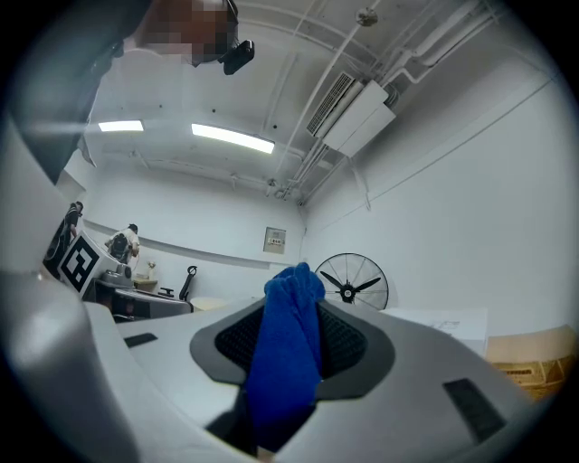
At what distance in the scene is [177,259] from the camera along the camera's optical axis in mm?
2106

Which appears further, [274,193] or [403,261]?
[274,193]

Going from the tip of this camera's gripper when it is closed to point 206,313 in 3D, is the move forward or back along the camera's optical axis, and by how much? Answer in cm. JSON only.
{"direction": "back", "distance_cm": 4.1}

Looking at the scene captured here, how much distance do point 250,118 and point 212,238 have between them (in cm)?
223.9

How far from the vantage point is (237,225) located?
268.2 cm

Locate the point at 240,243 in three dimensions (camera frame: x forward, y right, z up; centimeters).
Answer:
(261.4, -103.7, -23.6)

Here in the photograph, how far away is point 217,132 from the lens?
4.776 feet

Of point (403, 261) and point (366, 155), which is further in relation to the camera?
point (366, 155)

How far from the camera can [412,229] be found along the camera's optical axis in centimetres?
105.8

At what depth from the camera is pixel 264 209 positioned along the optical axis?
3018 millimetres

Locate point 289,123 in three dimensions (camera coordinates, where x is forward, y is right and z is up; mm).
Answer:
(1881, -53, 1768)

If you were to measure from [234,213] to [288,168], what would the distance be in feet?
4.75

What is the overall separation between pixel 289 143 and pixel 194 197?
2164mm

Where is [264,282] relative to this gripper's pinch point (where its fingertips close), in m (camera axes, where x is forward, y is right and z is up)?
(2.539, -0.554, -0.978)

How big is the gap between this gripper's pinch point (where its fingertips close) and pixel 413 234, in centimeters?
147.5

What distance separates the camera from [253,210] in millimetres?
2907

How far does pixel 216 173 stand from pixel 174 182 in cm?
101.4

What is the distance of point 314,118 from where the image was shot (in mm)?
1443

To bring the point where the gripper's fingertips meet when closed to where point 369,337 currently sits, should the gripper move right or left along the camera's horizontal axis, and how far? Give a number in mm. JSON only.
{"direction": "right", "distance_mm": 44}

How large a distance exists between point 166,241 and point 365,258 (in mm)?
3223

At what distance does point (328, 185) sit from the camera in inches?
103.26

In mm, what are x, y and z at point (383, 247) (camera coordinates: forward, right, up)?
(1334, 996, -170)

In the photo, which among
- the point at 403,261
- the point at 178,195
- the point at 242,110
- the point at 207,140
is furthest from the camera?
the point at 178,195

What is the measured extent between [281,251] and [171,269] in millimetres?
2237

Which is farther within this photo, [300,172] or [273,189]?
[273,189]

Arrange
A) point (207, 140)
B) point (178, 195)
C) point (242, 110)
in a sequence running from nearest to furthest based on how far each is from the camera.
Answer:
point (242, 110), point (207, 140), point (178, 195)

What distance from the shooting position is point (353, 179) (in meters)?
1.98
